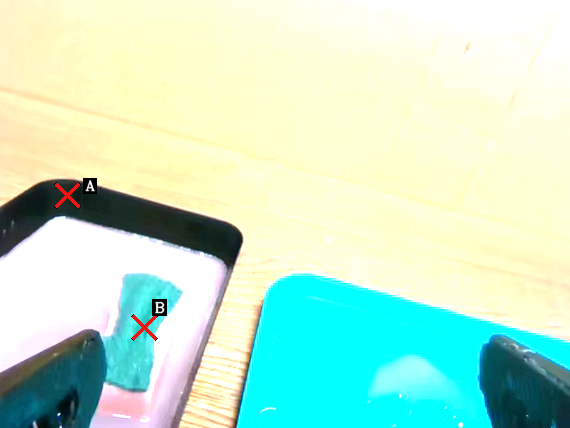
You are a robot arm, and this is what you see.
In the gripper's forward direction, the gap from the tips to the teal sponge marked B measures 120 mm.
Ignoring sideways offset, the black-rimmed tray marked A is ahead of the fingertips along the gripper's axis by 250 mm.
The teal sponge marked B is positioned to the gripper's left.
